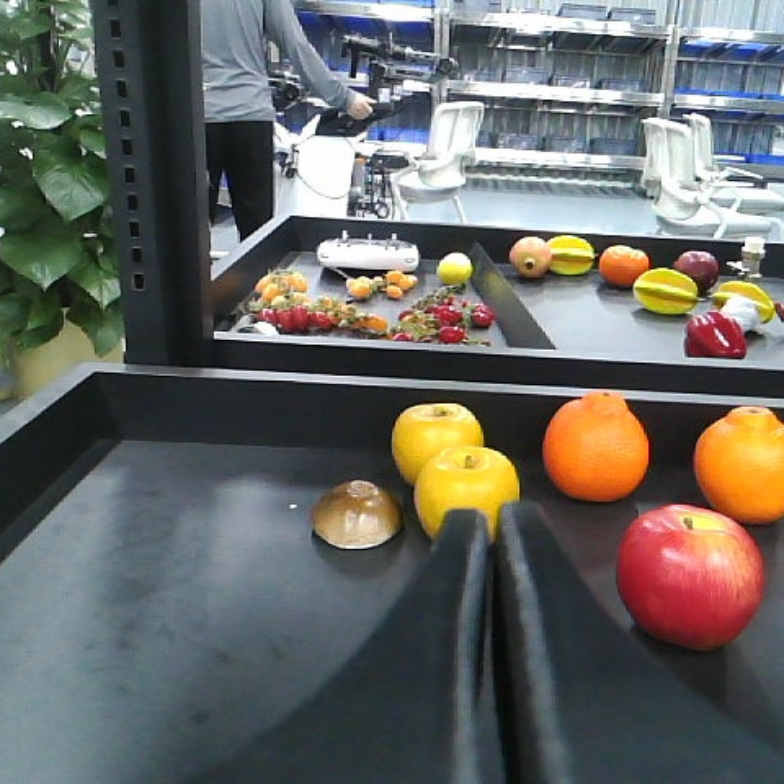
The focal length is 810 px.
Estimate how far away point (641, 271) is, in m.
1.380
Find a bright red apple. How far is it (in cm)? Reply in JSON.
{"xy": [691, 570], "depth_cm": 50.3}
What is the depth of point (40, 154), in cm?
181.7
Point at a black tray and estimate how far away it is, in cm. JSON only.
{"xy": [172, 621], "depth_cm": 52.1}
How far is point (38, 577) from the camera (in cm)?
55.2
